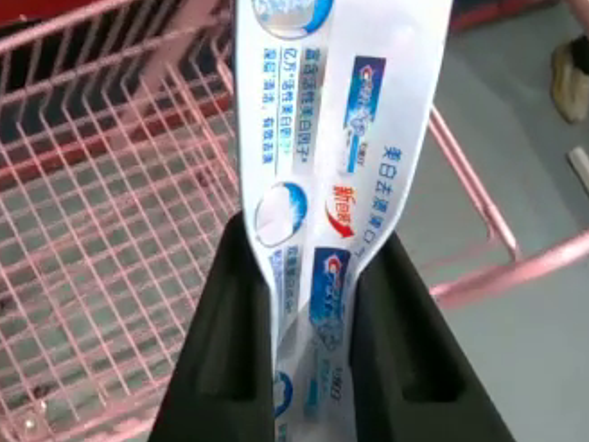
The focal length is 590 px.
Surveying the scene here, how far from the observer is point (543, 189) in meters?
1.706

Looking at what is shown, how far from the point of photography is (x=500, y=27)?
5.905ft

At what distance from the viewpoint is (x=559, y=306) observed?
61.12 inches

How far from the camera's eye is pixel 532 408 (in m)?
1.448

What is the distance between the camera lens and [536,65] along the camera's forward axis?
182.4 cm

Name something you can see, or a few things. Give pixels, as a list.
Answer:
- pink wire cart (24, 155)
- box (331, 119)

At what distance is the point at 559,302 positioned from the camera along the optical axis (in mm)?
1554

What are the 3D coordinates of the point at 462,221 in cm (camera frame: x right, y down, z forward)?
(42.9, 0.6, 157.5)

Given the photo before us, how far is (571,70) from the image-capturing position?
1792mm

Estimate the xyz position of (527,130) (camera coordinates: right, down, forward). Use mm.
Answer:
(651, -254, 1741)

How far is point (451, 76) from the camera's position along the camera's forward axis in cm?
166.9
